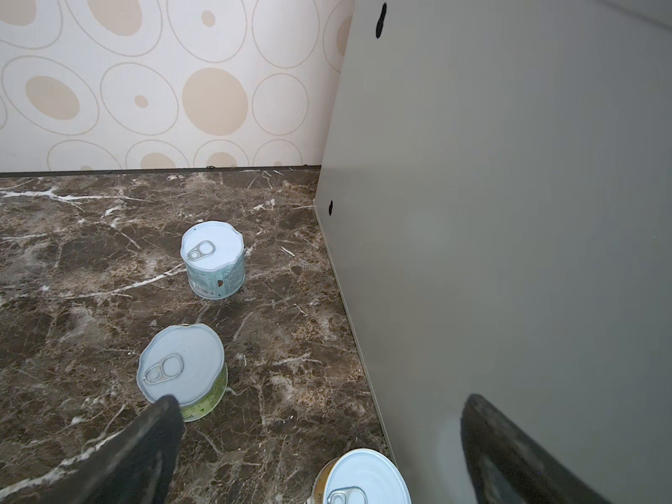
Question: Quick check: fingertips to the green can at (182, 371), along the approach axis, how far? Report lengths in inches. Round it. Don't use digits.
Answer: Five inches.

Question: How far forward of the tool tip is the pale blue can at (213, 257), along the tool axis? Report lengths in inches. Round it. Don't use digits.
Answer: Nine inches.

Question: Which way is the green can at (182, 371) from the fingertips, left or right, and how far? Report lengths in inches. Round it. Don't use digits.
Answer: Left: five inches.

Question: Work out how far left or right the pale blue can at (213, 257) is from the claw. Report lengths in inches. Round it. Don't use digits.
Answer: Left: five inches.

